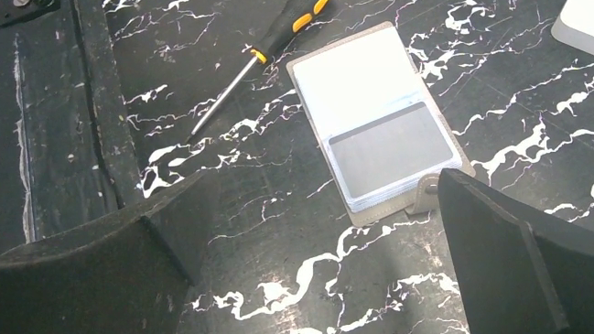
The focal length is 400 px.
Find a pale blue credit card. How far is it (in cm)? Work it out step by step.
Location: (351, 76)
Endpoints: (304, 104), (410, 60)
Apparent size = sqrt((410 - 304)^2 + (104 - 60)^2) = 115 px
True size: about 9.7 cm
Depth = focal length * true size / apparent size = 400 * 9.7 / 115 = 33.7 cm
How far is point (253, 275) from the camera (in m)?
0.30
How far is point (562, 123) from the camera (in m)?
0.32
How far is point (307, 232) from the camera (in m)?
0.31
